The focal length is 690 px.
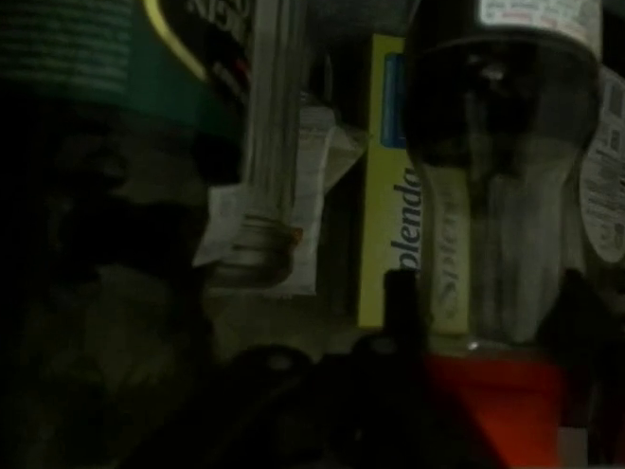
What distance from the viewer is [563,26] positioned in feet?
0.448

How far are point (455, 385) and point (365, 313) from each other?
183 millimetres

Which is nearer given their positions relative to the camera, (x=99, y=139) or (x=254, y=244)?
(x=99, y=139)

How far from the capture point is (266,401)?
0.358 feet

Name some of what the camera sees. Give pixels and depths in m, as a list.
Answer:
- dark olive oil bottle [117,56]: 0.122 m
- yellow Splenda box [383,207]: 0.329 m
- soy sauce bottle [506,103]: 0.137 m

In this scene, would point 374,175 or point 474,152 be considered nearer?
point 474,152

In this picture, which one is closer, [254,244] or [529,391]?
[529,391]

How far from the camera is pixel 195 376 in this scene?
138mm

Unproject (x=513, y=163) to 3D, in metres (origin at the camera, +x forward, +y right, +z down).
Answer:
(0.141, 0.042, -0.015)

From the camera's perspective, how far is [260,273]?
0.692ft

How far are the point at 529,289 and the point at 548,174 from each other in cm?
2.5

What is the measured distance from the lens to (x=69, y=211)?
122mm

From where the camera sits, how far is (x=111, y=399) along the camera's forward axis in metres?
0.128

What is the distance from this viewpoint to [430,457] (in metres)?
0.089

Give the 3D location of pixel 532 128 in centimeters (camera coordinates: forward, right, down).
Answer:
(13.9, 4.5, -2.2)

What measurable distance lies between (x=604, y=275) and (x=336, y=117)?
0.456 ft

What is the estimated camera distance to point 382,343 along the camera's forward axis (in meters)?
0.126
